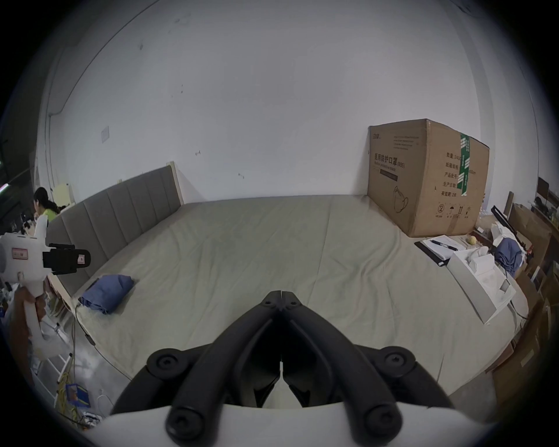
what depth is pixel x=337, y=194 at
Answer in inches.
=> Estimated at 44.1 inches.
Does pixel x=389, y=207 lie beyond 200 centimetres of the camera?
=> no
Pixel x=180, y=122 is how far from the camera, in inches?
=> The depth is 39.6 inches.
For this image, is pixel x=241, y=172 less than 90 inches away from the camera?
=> yes
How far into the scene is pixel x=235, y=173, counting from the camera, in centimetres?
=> It's 116.6 centimetres away.
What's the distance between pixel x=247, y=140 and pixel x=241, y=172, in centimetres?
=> roughly 23.2 centimetres
